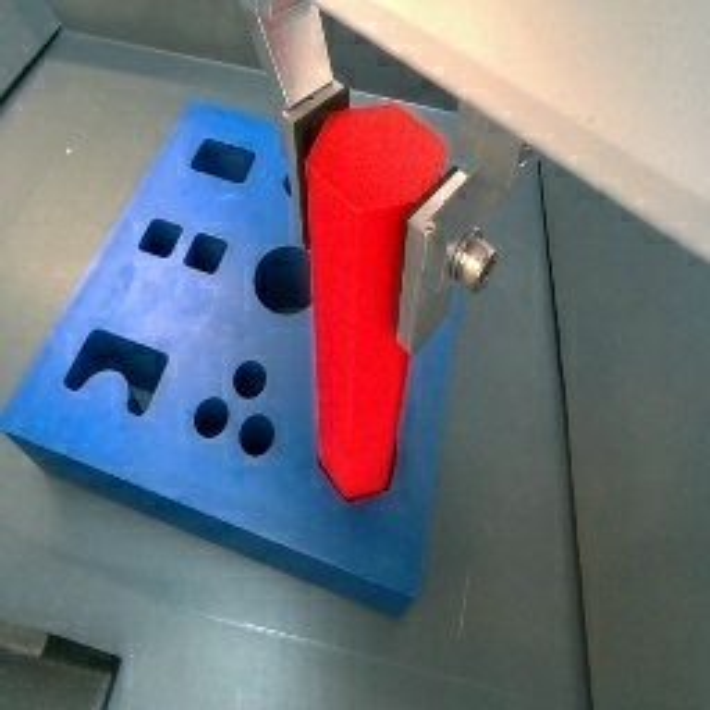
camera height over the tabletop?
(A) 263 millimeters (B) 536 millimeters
A
